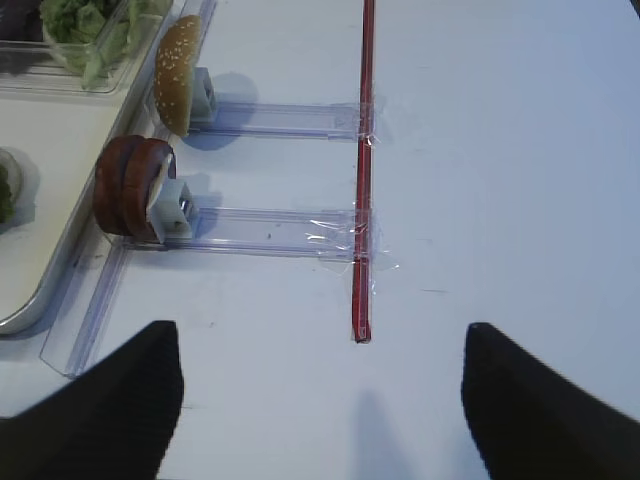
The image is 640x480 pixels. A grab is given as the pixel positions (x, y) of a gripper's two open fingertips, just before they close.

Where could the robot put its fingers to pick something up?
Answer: [[78, 219], [198, 171]]

